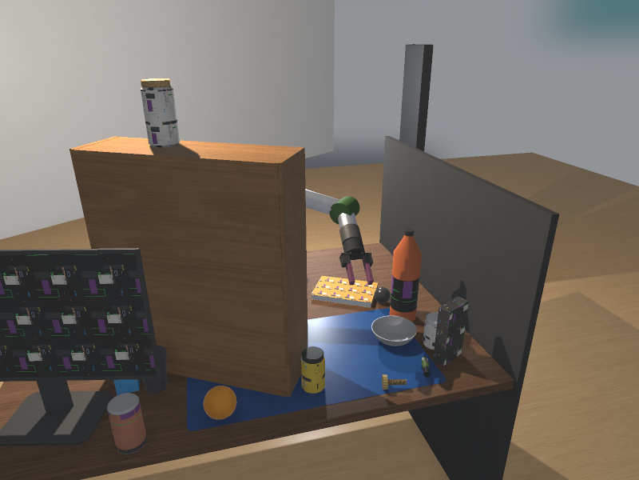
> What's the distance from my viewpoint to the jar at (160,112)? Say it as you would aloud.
one hundred six centimetres
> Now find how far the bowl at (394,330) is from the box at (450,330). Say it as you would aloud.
twenty-three centimetres
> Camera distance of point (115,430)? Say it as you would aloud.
one hundred centimetres
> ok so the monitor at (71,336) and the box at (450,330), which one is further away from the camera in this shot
the box
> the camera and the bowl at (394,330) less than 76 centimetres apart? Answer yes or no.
no
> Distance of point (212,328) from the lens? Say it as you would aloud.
one hundred eighteen centimetres
